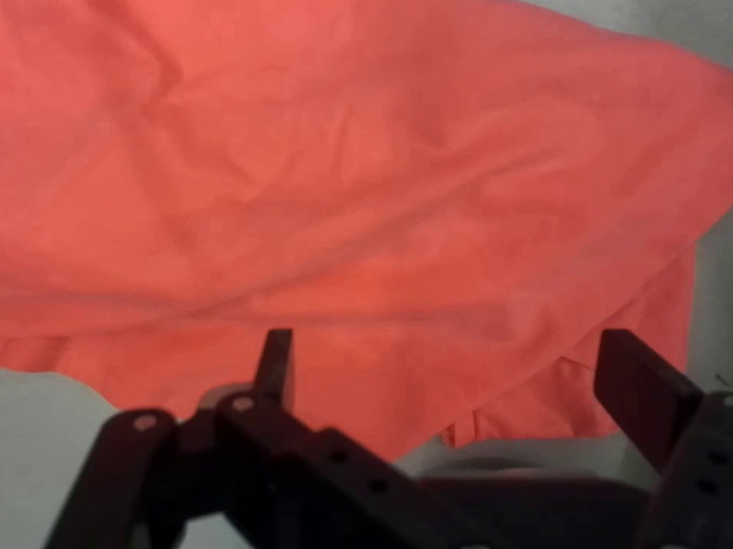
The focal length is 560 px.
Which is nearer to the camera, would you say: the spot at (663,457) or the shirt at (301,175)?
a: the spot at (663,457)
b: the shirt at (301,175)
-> a
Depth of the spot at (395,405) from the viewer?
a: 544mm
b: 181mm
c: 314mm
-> c
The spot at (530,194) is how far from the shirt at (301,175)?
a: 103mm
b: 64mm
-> a
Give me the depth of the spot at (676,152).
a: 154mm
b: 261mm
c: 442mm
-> b
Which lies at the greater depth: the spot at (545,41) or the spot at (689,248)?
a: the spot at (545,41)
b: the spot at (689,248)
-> b
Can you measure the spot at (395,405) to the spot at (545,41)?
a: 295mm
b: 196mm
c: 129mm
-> b
